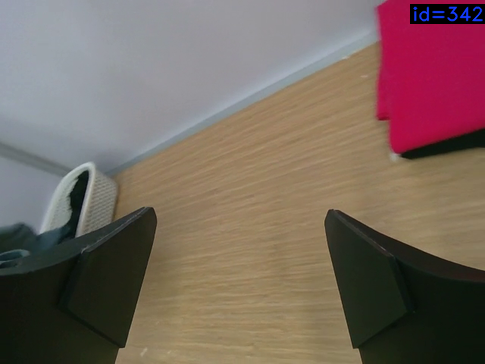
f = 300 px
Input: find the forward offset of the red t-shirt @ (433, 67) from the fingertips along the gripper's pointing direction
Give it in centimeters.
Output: 20.5 centimeters
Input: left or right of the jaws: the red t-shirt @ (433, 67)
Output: right
